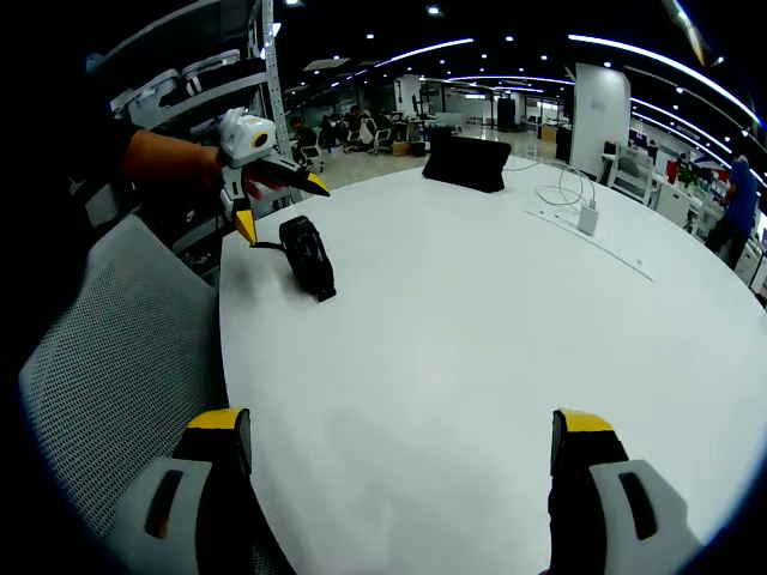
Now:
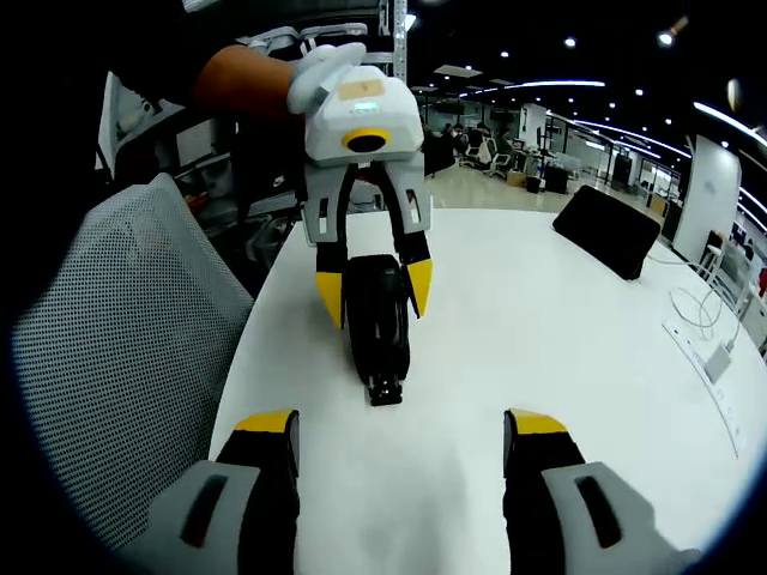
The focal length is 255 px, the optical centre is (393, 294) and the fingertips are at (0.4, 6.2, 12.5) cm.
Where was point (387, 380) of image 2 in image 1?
[323, 284]
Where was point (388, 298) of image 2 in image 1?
[308, 235]
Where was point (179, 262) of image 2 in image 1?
[155, 277]
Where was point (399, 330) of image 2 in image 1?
[320, 250]
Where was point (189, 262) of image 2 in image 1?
[163, 275]
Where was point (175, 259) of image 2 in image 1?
[152, 275]
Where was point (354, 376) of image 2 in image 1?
[303, 294]
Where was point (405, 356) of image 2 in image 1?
[328, 265]
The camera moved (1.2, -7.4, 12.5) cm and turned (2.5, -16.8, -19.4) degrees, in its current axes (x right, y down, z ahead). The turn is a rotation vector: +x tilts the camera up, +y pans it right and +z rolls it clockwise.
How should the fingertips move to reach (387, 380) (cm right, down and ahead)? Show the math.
In image 1: (323, 284)
Lens distortion: small
Without the rotation = (323, 284) rotated by (-2.5, 16.8, 19.4) degrees = (403, 286)
Disparity in y = 286 - 380 = -94 px
Pixels from centre = 286 - 294 = -8 px
Depth = (focal length * move down - pixels from centre * move ahead) / disparity = (255 * (-7.4) - (-8) * 12.5) / (-94) = (-1887 - (-100)) / (-94) = -1787 / (-94) = 19.0 cm
Right of the camera ~ -0.5 cm
Down from the camera ~ 6.7 cm
Offset = (right, down, depth) - fingertips = (-0.5, 6.7, 19.0) - (0.4, 6.2, 12.5) = (-0.9, 0.5, 6.5) cm
Between the fingers? no
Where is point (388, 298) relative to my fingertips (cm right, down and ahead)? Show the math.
In image 1: (308, 235)
Lens distortion: too large to triangulate
Depth by eye ~ 17.2 cm
Right of the camera = (x - centre x) * depth / focal length = (388 - 393) * 17.2 / 255 = -0.3 cm
Down from the camera = (y - centre y) * depth / focal length = (298 - 294) * 17.2 / 255 = 0.3 cm
Offset = (right, down, depth) - fingertips = (-0.3, 0.3, 17.2) - (0.4, 6.2, 12.5) = (-0.7, -5.9, 4.7) cm
Between the fingers? no
